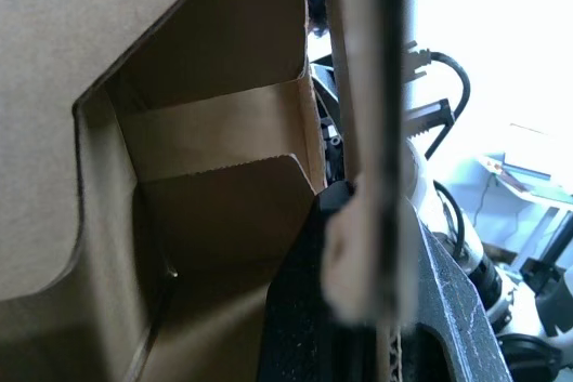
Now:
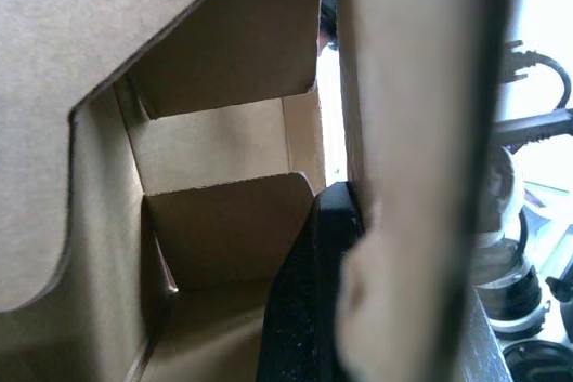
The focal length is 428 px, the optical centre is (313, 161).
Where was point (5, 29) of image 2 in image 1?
moved
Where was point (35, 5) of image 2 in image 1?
moved
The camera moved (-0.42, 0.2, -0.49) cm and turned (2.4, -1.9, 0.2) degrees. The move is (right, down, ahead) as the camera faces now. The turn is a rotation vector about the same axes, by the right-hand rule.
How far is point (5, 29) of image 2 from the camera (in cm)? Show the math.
In image 1: it moved, so can't triangulate
Estimated depth ≈ 4.7 cm
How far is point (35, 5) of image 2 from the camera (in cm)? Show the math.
In image 1: it moved, so can't triangulate
Estimated depth ≈ 4.7 cm
